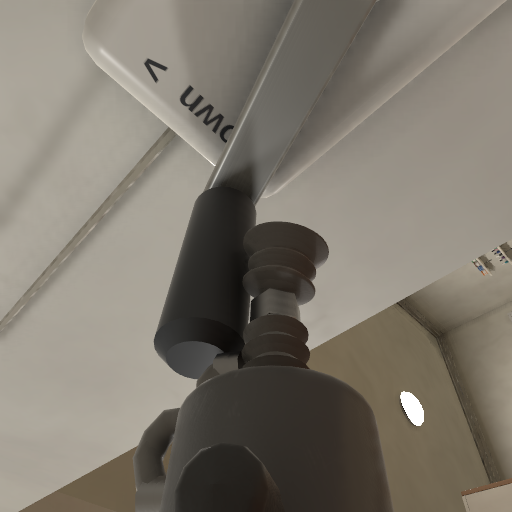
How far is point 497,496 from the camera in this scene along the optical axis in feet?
5.593

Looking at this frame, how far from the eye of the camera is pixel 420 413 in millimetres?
3530

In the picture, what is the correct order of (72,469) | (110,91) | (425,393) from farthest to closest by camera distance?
(425,393)
(72,469)
(110,91)

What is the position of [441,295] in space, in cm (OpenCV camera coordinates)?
(231.3, 49.3, 505.0)

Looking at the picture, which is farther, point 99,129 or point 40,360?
point 40,360

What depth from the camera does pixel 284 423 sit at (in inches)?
2.46

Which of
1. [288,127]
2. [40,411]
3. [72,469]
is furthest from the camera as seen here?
[72,469]

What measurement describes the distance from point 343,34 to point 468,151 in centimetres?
14.1

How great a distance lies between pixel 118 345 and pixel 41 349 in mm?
71

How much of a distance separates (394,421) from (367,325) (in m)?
0.964

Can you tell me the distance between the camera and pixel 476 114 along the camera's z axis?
20.9 centimetres

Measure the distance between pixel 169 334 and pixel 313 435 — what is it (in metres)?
0.048

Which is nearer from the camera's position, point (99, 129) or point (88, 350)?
point (99, 129)

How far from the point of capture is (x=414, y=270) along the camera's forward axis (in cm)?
27.9

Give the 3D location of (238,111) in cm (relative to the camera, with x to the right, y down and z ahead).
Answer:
(-0.7, -5.5, 15.3)

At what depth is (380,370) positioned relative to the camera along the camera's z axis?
3.657 metres

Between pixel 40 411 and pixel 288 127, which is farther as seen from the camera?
pixel 40 411

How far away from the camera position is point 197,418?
6.9 centimetres

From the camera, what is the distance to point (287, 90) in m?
0.126

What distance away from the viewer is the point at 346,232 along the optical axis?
0.855ft

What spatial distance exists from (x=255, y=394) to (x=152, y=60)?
4.91 inches

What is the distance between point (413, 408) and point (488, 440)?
1557 millimetres

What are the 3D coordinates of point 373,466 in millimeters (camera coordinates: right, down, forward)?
(19, 33, 64)
